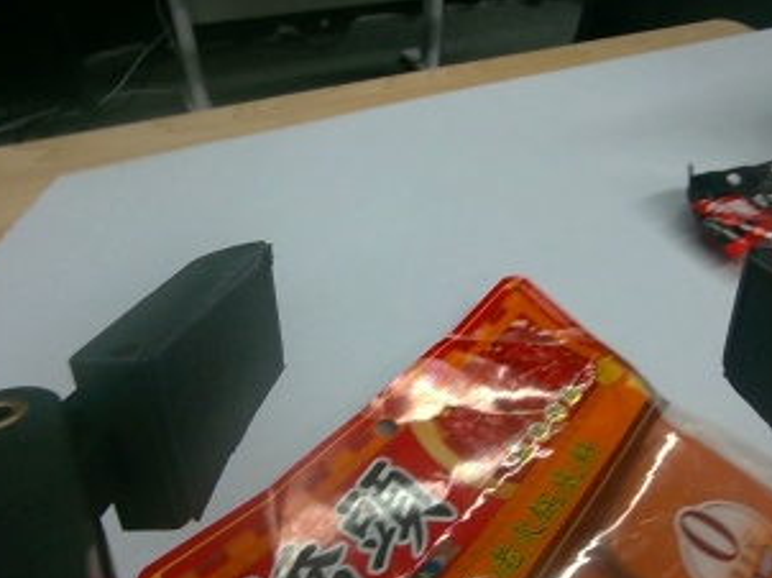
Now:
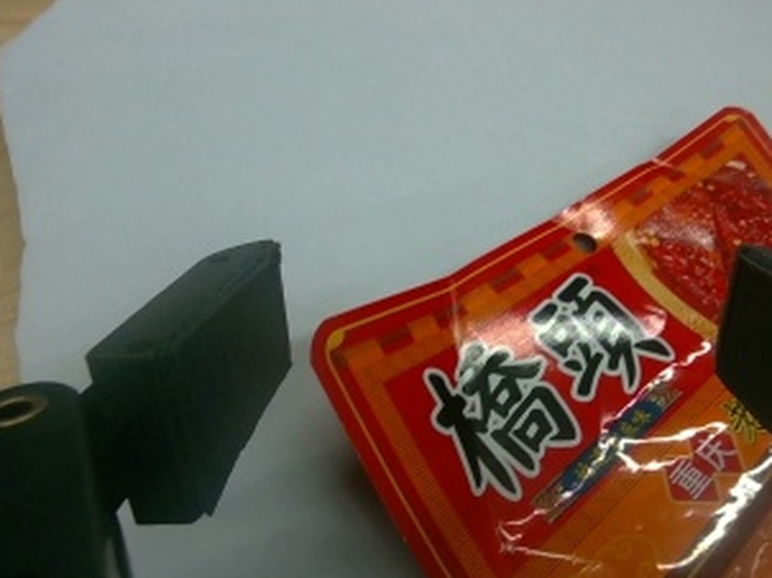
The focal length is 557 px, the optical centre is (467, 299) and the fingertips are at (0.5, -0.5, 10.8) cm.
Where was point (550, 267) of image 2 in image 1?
[356, 457]
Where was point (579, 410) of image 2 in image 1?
out of view
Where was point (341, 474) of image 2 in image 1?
out of view
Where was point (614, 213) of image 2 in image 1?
[414, 393]
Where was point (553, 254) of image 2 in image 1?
[359, 445]
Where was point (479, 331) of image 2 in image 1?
[292, 531]
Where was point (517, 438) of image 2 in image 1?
out of view
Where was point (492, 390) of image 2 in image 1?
out of view
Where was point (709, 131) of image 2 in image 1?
[493, 300]
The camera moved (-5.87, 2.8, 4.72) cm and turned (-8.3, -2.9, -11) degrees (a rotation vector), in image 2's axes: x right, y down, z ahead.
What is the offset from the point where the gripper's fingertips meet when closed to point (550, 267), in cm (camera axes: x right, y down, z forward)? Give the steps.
In image 1: (356, 457)
Lens distortion: small
With the camera's turn undone = (356, 457) rotated by (8.3, 2.9, 11) degrees = (368, 352)
Shift in x = 368 - 550 = -182 px
Pixels from centre = 368 - 467 = -99 px
Depth = (focal length · move right - pixels from centre · move ahead) / shift = (557 · (-5.87) - (-99) · 4.72) / (-182) = (-3269.59 - (-467.28)) / (-182) = -2802.31 / (-182) = 15.4 cm
Right of the camera = (x - centre x) · depth / focal length = (550 - 467) · 15.4 / 557 = 2.3 cm
Down from the camera = (y - centre y) · depth / focal length = (267 - 299) · 15.4 / 557 = -0.9 cm
From the fingertips = (right, down, depth) - fingertips = (2.3, -0.9, 15.4) - (0.5, -0.5, 10.8) = (1.8, -0.4, 4.6) cm
Between the fingers? no
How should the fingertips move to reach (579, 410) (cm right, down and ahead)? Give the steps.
In image 1: out of view, so can't triangulate
Depth ≈ 12.9 cm
Right of the camera = (x - centre x) · depth / focal length = (579 - 467) · 12.9 / 557 = 2.6 cm
Down from the camera = (y - centre y) · depth / focal length = (410 - 299) · 12.9 / 557 = 2.6 cm
From the fingertips = (right, down, depth) - fingertips = (2.6, 2.6, 12.9) - (0.5, -0.5, 10.8) = (2.1, 3.1, 2.1) cm
Between the fingers? no
